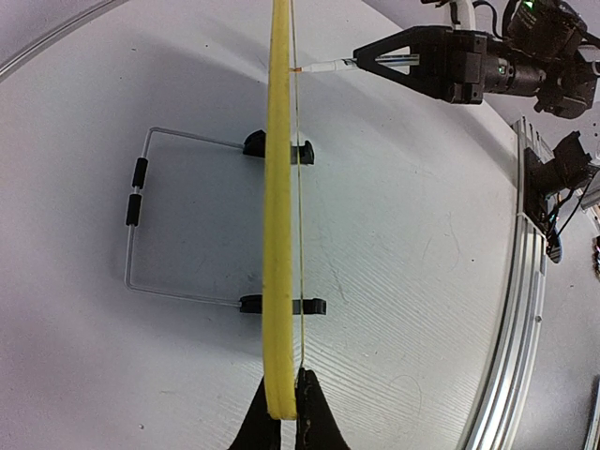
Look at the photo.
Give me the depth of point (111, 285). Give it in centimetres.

23.1

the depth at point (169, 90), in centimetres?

31.7

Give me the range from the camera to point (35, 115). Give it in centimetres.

25.1

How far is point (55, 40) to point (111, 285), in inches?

13.1

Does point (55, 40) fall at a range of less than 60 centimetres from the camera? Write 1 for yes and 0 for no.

1

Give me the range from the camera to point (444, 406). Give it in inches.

11.4

